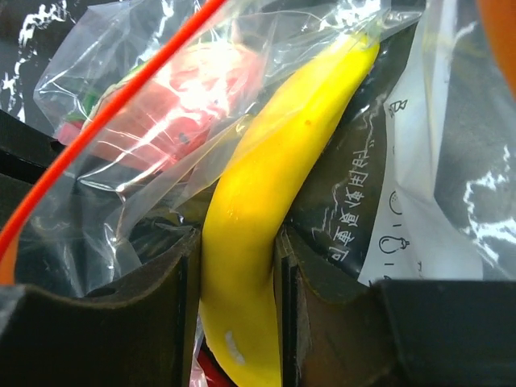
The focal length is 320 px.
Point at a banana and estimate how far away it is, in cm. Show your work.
Location: (284, 141)
Opposite edges: (223, 368), (314, 57)
Span in the image = sqrt((314 - 223)^2 + (368 - 57)^2) = 324 px
Actual span ≈ 13.6 cm
Distance from the camera = focal length * actual span / span in the image = 320 * 13.6 / 324 = 13.4 cm
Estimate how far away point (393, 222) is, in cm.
13.2
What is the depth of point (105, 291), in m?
0.073
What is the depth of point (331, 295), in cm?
6.8
